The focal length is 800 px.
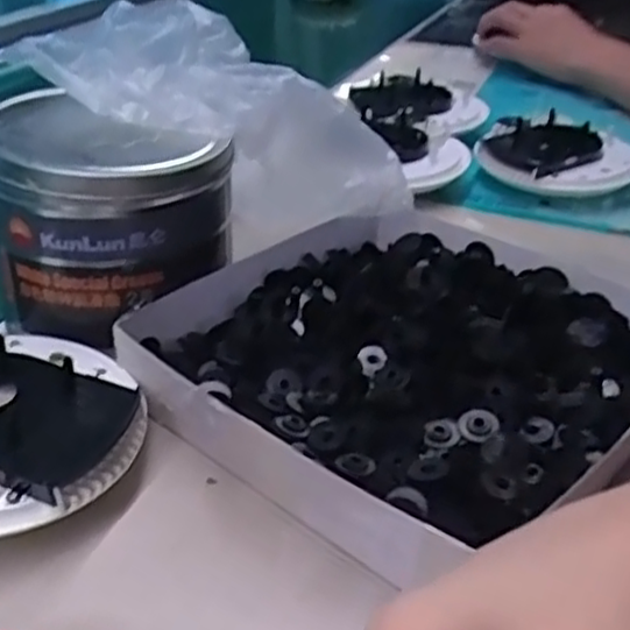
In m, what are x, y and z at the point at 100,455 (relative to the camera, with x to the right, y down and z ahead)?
(-0.085, 0.056, 0.316)

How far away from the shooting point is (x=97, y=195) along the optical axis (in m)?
0.36

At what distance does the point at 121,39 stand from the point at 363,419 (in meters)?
0.27

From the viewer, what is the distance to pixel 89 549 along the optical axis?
30.9 centimetres

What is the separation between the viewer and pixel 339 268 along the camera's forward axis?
458mm

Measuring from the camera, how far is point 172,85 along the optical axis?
0.42m

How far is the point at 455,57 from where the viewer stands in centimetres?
95.4

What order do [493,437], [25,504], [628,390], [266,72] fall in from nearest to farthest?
[25,504] → [493,437] → [628,390] → [266,72]

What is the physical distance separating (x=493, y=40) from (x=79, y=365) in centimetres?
77.9

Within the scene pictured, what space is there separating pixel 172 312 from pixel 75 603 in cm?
15.7

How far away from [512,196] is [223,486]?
363 millimetres

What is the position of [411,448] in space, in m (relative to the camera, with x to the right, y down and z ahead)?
(0.041, 0.057, 0.339)

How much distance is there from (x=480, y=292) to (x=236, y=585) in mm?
210

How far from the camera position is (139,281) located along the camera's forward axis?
15.15 inches

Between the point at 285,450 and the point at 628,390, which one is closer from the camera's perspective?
the point at 285,450

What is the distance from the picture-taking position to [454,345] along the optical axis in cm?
39.3

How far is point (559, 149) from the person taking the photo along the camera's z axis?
25.37 inches

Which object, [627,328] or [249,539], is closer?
[249,539]

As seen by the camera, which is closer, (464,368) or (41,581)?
(41,581)

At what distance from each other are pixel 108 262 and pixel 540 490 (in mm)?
218

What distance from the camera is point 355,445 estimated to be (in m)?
0.34

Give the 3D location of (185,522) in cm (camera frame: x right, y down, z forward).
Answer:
(-5.2, 8.4, 32.1)

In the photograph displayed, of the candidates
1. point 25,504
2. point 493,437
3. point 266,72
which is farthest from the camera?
point 266,72
